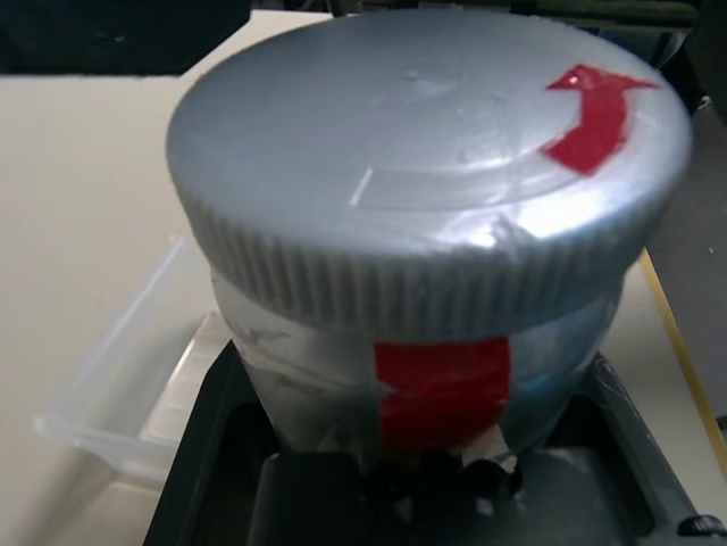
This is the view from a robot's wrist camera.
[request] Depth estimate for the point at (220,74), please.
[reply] 2.6 inches.
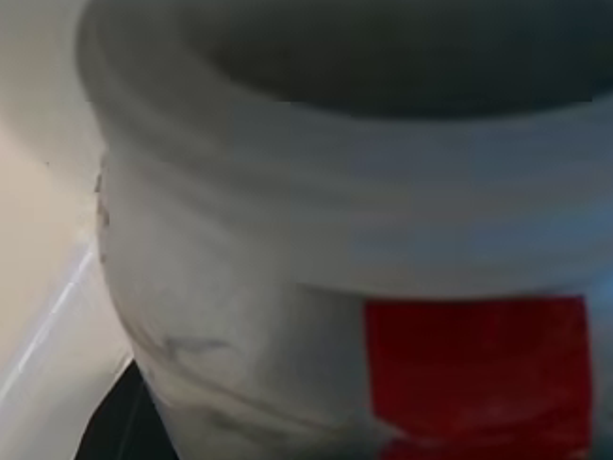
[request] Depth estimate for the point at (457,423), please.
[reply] 2.3 inches.
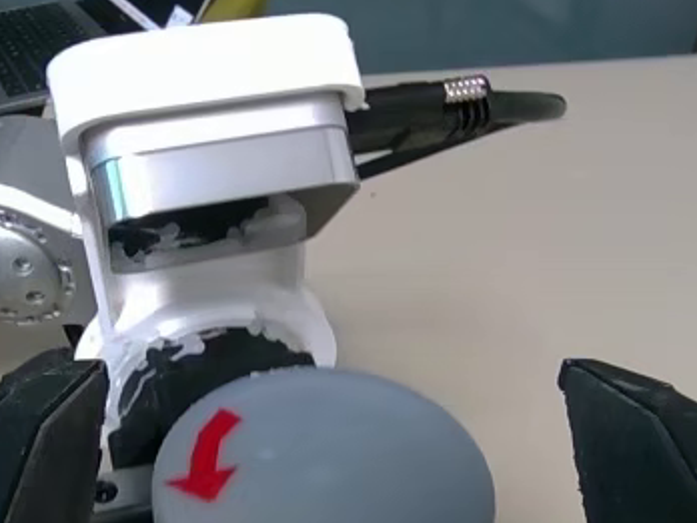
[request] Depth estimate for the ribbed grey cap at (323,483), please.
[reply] 4.3 inches.
